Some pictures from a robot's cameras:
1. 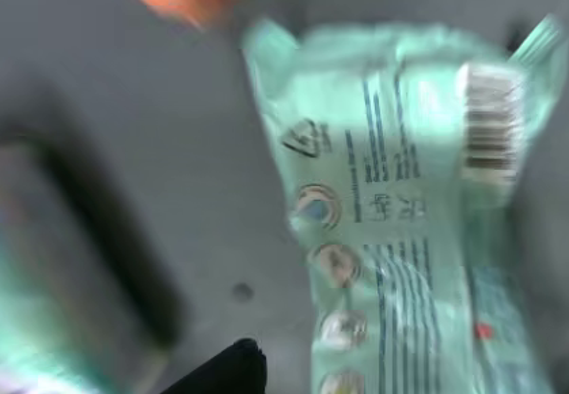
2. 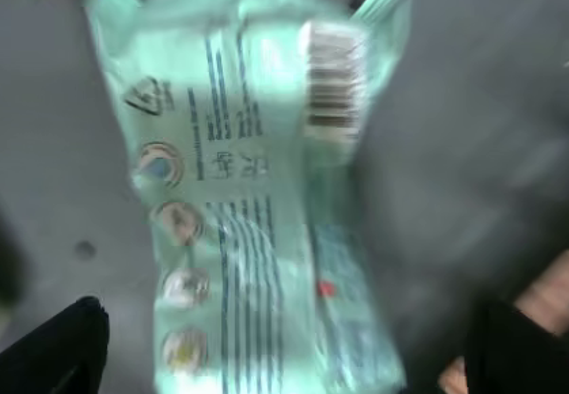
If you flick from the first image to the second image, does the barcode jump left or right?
Left.

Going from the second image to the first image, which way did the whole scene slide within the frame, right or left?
Right.

